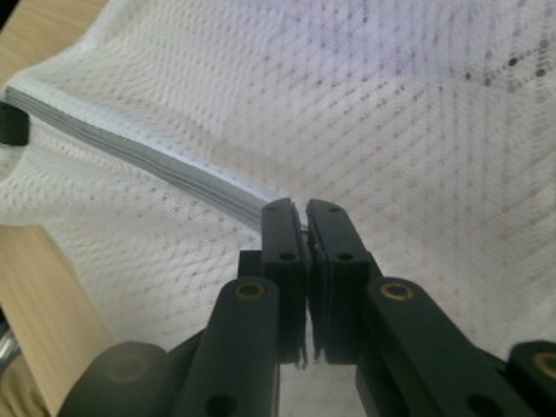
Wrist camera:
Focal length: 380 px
Operator: Tell me the distance from the viewpoint to the spot at pixel x=209, y=235.
Robot: The camera is 15.7 centimetres from the spot at pixel x=209, y=235.
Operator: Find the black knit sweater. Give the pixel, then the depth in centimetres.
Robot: I can't spot any black knit sweater.
Operator: Work out how far the spot at pixel x=186, y=44 is from the camera's viewpoint.
Robot: I'd say 20.7 centimetres.
